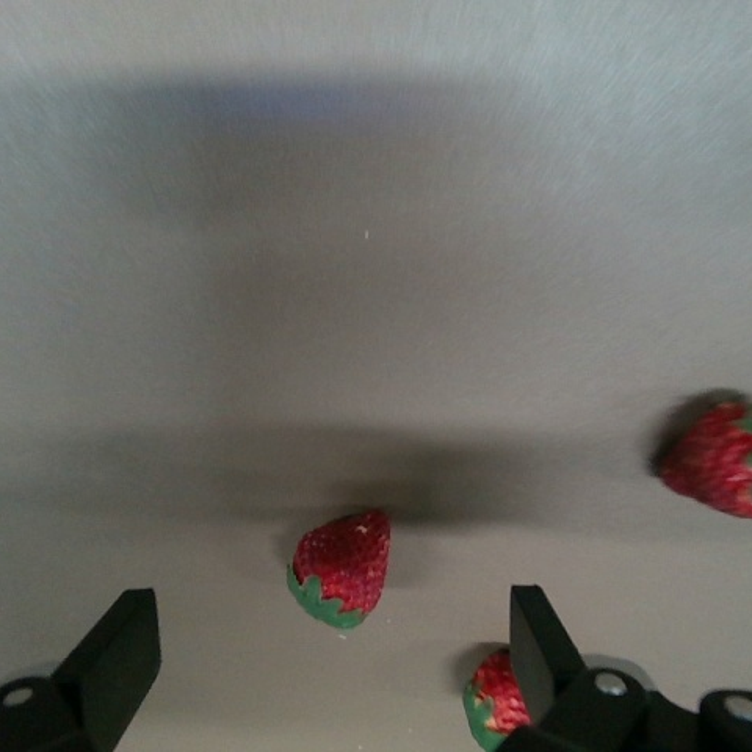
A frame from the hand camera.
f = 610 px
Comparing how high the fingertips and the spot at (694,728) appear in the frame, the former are higher.
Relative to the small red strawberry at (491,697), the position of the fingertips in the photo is higher.
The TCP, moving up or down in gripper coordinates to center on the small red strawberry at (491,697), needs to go 5 centimetres down.
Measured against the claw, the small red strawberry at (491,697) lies right.
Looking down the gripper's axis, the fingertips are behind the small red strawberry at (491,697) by 4 centimetres.
